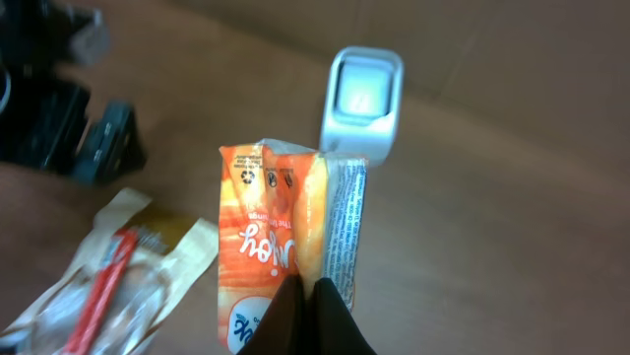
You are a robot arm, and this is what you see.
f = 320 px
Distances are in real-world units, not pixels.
The distance of the spot at pixel [283, 307] from the spot at pixel [80, 117] is about 0.230 meters.
In this image, the depth of the spot at pixel [287, 259] is roughly 0.096 meters.
Depth-wise, of the spot at pixel [106, 119] and the spot at pixel [573, 303], the nearer is the spot at pixel [106, 119].
The spot at pixel [80, 117] sits 0.224 meters from the camera.
From the camera's viewpoint, the farther of the spot at pixel [417, 280] and the spot at pixel [283, 307] is the spot at pixel [417, 280].
The spot at pixel [207, 268] lies at roughly 0.366 meters from the camera.
